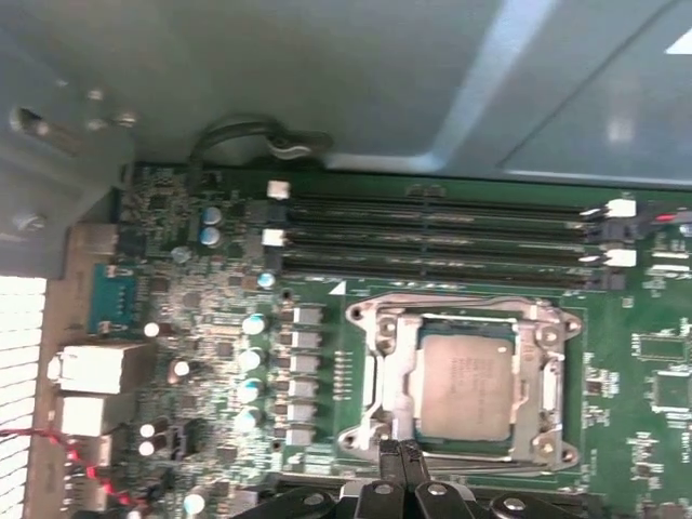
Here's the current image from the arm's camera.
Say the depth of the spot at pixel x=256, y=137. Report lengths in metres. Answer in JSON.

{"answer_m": 0.17}

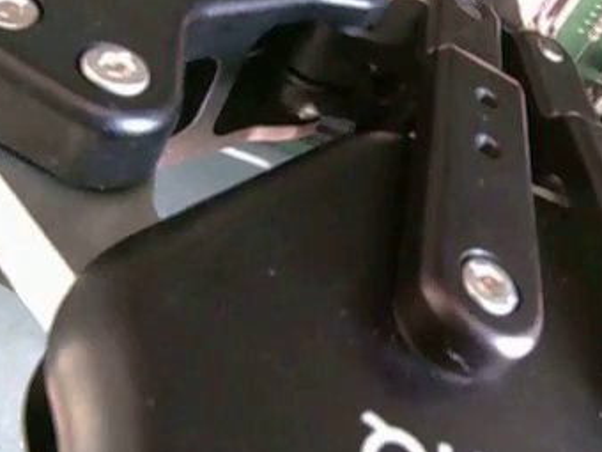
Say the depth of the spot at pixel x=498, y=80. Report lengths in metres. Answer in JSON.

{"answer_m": 0.09}

